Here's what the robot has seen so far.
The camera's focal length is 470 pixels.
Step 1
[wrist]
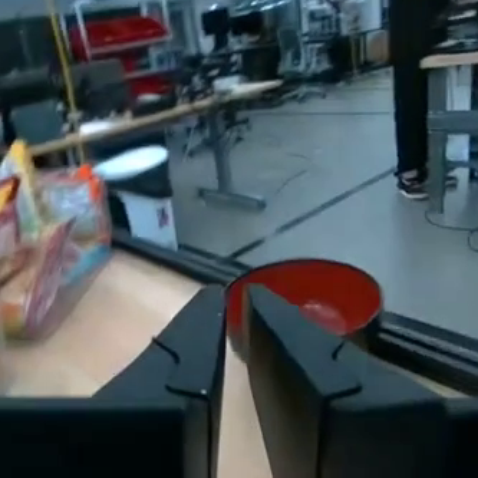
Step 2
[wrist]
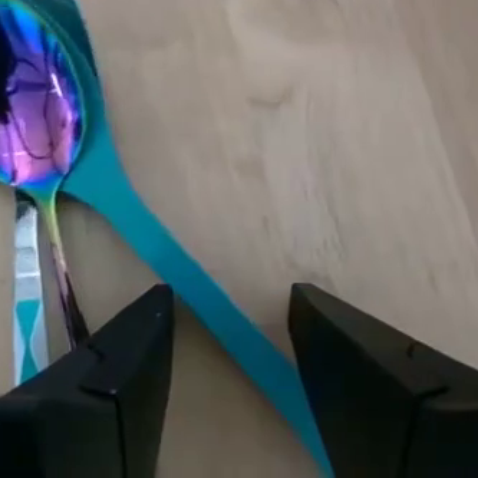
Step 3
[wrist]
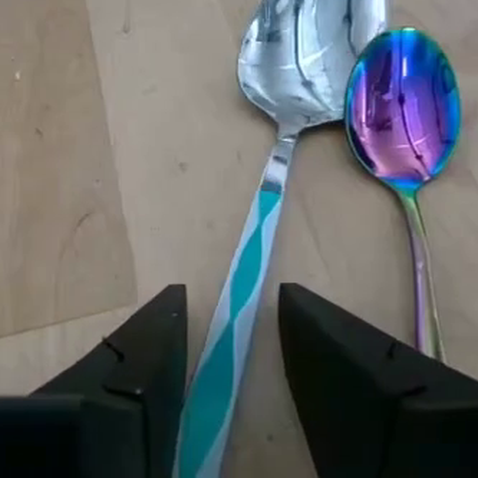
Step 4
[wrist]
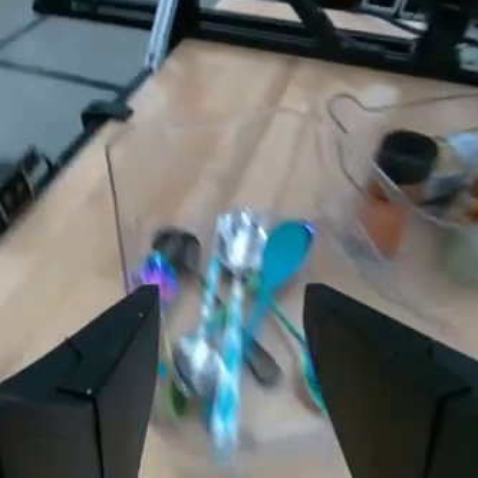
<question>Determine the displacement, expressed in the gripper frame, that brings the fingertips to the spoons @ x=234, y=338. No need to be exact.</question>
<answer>right by 24 millimeters, down by 144 millimeters, forward by 193 millimeters</answer>
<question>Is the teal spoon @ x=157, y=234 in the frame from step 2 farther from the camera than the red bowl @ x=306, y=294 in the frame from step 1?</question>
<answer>no</answer>
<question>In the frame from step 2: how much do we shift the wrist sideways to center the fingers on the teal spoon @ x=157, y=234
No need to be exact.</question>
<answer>left by 17 millimeters</answer>
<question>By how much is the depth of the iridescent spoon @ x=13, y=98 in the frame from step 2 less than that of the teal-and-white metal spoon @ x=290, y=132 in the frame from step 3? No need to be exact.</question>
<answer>31 millimeters</answer>
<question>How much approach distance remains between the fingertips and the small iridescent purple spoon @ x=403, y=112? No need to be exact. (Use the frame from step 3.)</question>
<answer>approximately 41 millimeters</answer>
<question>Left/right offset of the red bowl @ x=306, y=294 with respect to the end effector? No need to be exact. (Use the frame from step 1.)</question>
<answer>right by 86 millimeters</answer>
